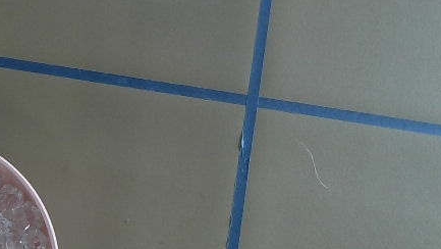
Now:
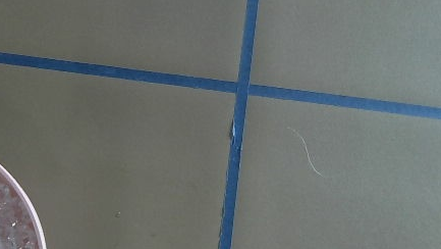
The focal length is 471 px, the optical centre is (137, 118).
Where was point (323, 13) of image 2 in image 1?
[333, 30]
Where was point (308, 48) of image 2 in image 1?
[317, 63]
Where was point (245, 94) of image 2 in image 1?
[255, 107]
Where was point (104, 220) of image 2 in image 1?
[113, 227]
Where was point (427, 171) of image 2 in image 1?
[431, 188]
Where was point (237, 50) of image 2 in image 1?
[248, 63]
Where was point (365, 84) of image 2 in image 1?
[372, 100]
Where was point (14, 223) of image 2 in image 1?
[27, 228]
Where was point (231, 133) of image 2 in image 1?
[240, 144]
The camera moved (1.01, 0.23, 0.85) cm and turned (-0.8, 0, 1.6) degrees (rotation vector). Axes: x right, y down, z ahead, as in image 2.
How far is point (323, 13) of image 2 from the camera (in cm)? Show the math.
Same point in image 1: (333, 30)
Lens distortion: small
Corrected for the turn = (333, 30) rotated by (0.8, 0, -1.6) degrees = (331, 18)
Disparity in x = 331 - 323 = 8 px, too small to triangulate
Estimated depth ≈ 43.3 cm
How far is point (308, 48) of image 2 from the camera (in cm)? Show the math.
Same point in image 1: (317, 63)
Lens distortion: small
Corrected for the turn = (317, 63) rotated by (0.8, 0, -1.6) degrees = (316, 51)
Disparity in x = 316 - 308 = 8 px, too small to triangulate
Estimated depth ≈ 43.0 cm
